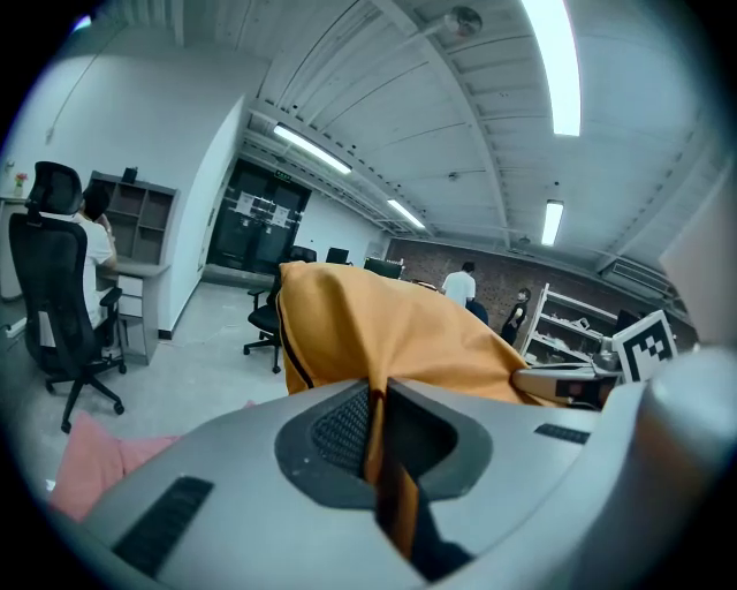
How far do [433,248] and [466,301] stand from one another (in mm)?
2440

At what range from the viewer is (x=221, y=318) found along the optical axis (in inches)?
68.68

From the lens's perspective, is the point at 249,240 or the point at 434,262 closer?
the point at 249,240

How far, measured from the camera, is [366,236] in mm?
5032

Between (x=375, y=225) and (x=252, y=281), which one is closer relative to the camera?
(x=252, y=281)

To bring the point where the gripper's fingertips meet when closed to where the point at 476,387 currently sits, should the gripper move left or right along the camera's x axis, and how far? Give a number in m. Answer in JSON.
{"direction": "right", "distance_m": 0.078}

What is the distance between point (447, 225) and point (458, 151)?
2.474 metres

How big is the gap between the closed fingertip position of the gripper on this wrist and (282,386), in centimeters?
152.2

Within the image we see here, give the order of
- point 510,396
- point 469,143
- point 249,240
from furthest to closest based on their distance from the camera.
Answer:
1. point 249,240
2. point 469,143
3. point 510,396

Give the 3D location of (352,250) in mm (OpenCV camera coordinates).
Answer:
(-553, -1284, 4917)

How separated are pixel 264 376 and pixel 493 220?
421.8cm

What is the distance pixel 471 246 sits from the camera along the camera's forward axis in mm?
3860

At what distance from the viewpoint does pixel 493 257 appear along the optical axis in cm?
353.4

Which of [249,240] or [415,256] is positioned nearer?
[249,240]

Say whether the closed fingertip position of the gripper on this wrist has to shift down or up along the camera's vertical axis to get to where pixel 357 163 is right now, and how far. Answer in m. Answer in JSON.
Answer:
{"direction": "up", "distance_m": 2.217}

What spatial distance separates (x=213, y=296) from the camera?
2.164 m

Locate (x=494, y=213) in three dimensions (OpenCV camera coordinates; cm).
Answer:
(221.0, -147.1, 260.2)

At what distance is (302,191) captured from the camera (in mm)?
3616

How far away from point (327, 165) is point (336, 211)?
1599 millimetres

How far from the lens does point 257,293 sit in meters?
1.413

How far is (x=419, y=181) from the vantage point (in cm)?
258.5

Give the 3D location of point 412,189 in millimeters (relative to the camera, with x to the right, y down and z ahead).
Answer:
(759, -1971, 2919)

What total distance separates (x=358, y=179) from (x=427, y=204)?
150.1 cm

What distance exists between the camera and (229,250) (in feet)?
9.877

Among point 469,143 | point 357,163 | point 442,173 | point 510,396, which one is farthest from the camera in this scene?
point 357,163

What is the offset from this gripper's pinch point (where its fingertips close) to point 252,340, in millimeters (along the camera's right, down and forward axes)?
(-1310, 444, 1544)

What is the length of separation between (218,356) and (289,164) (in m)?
3.630
